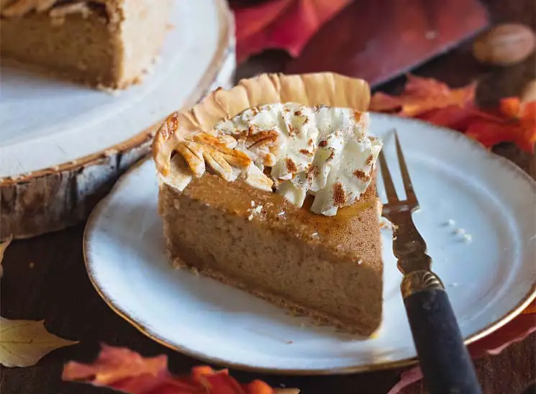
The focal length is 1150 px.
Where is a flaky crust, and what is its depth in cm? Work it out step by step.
Position in the image: (250, 98)
Endpoints: (155, 137), (364, 81)
Span in the image = √((364 - 155)² + (137 - 81)²) = 216 px
Actual span ≈ 9.6 cm
Depth = focal length × actual span / span in the image = 1150 × 9.6 / 216 = 51.1 cm
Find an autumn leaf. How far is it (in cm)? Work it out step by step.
Position in the image: (422, 97)
Endpoints: (370, 103), (474, 92)
Span in the image = √((474 - 370)² + (103 - 92)²) = 105 px
Actual span ≈ 5.4 cm
Depth = focal length × actual span / span in the image = 1150 × 5.4 / 105 = 59.1 cm
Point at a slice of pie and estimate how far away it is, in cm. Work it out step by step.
Position in the image: (278, 194)
Endpoints: (214, 93), (369, 334)
Span in the image = √((369 - 214)² + (334 - 93)²) = 287 px
Actual span ≈ 11.7 cm
Depth = focal length × actual span / span in the image = 1150 × 11.7 / 287 = 46.9 cm
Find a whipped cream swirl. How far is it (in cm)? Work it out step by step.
Position in the image: (308, 150)
Endpoints: (223, 120), (371, 173)
Span in the image = √((371 - 223)² + (173 - 120)²) = 157 px
Actual span ≈ 6.4 cm
Depth = focal length × actual span / span in the image = 1150 × 6.4 / 157 = 46.9 cm
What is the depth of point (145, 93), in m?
0.56
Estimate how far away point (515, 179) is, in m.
0.50
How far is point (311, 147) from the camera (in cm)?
46.9
